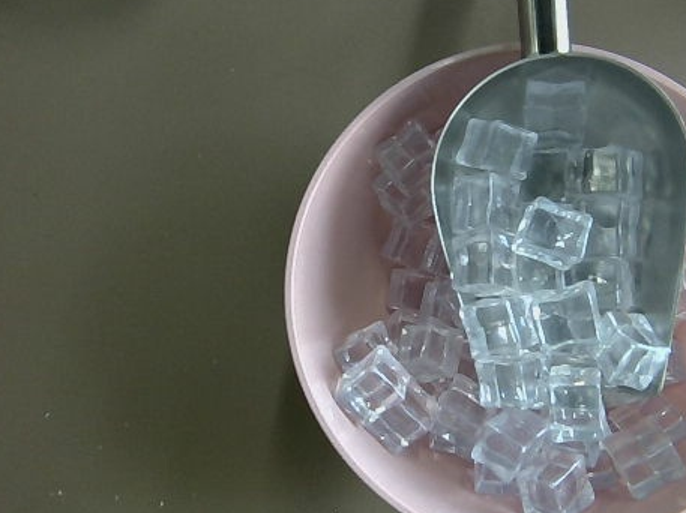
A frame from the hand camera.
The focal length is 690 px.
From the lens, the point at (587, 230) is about 27 centimeters away.
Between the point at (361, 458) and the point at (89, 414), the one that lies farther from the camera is the point at (89, 414).
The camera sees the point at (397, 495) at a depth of 26 centimeters.
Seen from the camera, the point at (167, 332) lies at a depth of 36 centimeters.
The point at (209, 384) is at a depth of 36 centimeters.
